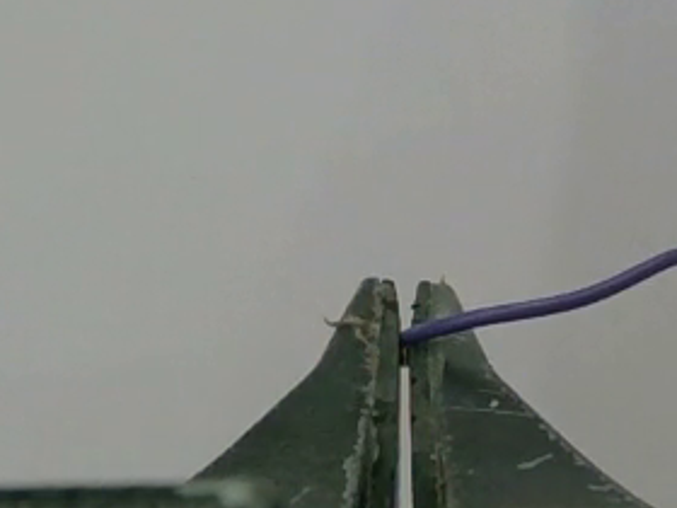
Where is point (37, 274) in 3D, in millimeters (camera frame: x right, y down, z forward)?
(-184, 12, 659)

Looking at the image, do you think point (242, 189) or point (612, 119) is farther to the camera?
point (612, 119)

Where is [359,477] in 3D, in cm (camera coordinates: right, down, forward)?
(0.2, 1.7, 8.2)

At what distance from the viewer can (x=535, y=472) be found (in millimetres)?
82

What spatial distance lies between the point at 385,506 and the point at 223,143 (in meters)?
0.62

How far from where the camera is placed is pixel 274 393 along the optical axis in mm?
706

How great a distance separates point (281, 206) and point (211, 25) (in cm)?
12.8

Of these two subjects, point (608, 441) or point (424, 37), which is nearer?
point (424, 37)

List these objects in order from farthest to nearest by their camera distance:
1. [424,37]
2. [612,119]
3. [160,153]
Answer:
[612,119]
[424,37]
[160,153]

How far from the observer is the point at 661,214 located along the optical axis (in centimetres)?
79.6

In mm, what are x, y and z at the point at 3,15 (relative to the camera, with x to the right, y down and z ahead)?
(-205, -147, 646)

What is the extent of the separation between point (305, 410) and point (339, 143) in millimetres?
622

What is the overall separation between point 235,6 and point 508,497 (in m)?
0.64

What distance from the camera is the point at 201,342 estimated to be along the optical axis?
2.265 ft

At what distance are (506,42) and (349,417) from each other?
27.08 inches

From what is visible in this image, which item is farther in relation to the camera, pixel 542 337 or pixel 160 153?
pixel 542 337

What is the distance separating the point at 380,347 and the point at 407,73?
62.7 cm

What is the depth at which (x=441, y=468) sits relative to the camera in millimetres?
85

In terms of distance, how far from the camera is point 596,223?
77.8 cm

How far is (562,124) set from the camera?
0.77 metres

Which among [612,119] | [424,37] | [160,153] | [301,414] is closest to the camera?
[301,414]

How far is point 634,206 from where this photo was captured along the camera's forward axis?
2.588 ft

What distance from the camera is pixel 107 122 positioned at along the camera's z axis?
0.67 m
